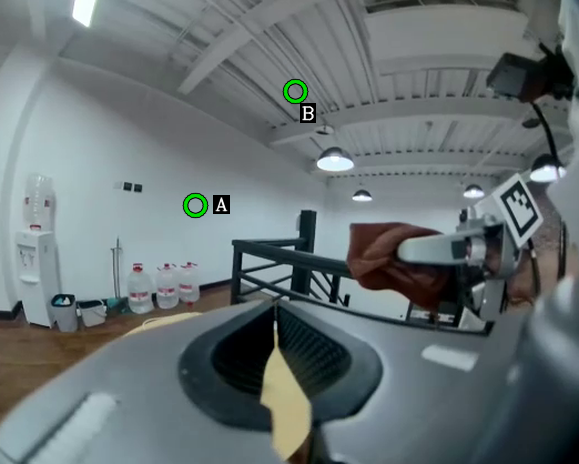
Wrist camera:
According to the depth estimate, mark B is 1.82 m from the camera.
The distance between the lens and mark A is 1.93 m.
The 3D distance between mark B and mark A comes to 2.03 m.
